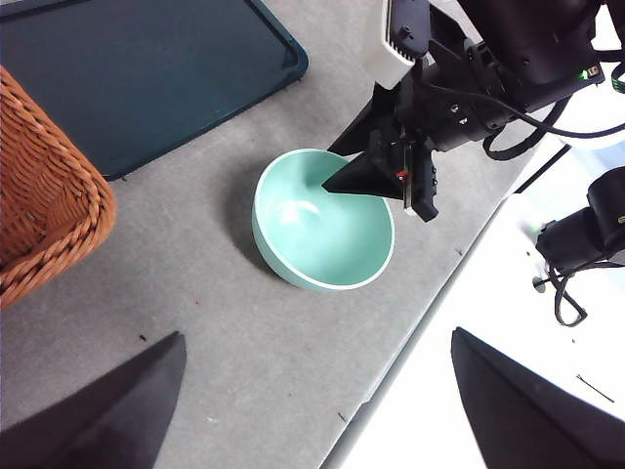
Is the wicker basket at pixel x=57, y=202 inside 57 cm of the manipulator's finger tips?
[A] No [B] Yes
[B]
